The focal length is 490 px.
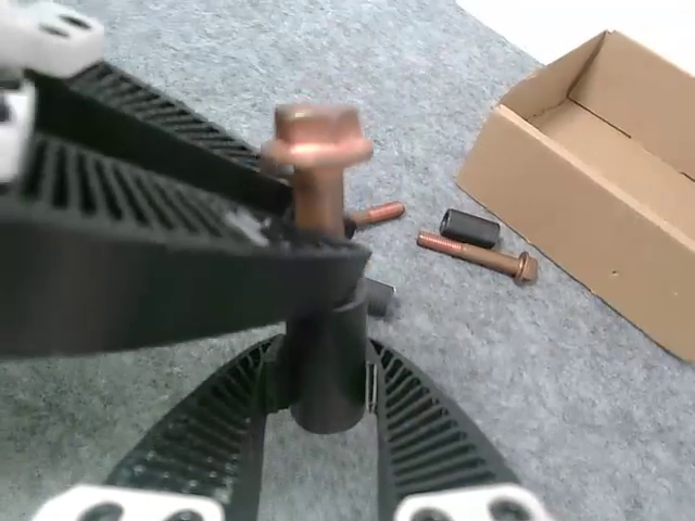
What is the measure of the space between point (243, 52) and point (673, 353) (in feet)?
1.192

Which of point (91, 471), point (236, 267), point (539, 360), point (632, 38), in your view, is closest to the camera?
point (236, 267)

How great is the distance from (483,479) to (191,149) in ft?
0.280

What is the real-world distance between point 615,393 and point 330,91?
0.922 ft

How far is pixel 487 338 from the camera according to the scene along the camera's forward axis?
0.922ft

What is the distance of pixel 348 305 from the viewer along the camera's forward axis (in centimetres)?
10.7

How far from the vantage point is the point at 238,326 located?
7.3 cm

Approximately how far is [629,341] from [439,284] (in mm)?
123

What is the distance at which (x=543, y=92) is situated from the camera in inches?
14.77

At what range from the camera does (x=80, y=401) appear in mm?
217

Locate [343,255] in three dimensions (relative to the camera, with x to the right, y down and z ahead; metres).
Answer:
(-0.003, -0.001, 0.098)

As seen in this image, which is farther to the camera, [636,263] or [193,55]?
[193,55]

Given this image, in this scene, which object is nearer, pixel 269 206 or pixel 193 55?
pixel 269 206

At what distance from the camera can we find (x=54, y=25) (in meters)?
0.091

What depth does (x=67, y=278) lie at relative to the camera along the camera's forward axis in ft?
0.187

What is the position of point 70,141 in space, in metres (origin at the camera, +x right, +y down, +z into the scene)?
(-0.053, -0.022, 0.091)

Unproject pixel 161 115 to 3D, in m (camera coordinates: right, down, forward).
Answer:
(-0.043, -0.031, 0.107)

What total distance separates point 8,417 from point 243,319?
0.195 meters

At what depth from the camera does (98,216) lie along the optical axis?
62 millimetres

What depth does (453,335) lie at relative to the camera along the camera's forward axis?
0.909ft

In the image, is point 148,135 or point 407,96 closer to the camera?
point 148,135

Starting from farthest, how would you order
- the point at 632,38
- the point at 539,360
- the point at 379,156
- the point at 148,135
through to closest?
the point at 632,38, the point at 379,156, the point at 539,360, the point at 148,135
